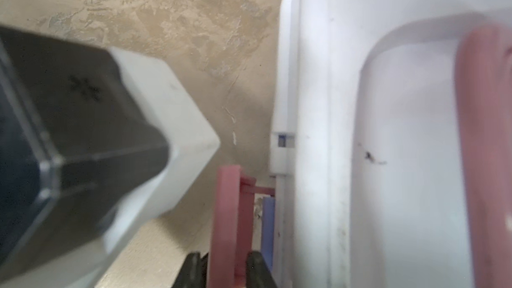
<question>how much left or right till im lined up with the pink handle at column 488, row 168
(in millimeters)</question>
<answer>58 millimeters to the right.</answer>
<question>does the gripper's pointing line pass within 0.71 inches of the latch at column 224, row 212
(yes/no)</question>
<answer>Yes.</answer>
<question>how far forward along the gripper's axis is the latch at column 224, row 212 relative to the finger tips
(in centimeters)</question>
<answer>1.9 centimeters.</answer>
